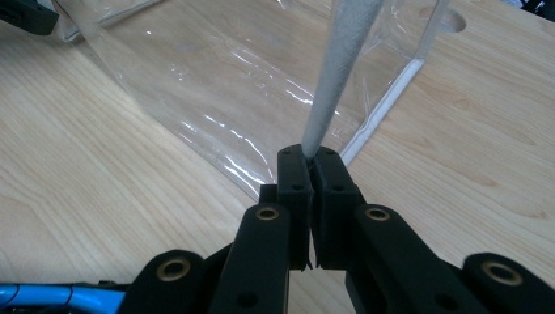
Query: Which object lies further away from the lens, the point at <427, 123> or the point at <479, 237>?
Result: the point at <427, 123>
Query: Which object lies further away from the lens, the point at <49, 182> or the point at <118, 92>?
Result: the point at <118, 92>
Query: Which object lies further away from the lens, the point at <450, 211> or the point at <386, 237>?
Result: the point at <450, 211>
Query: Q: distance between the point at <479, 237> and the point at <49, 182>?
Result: 0.272 m
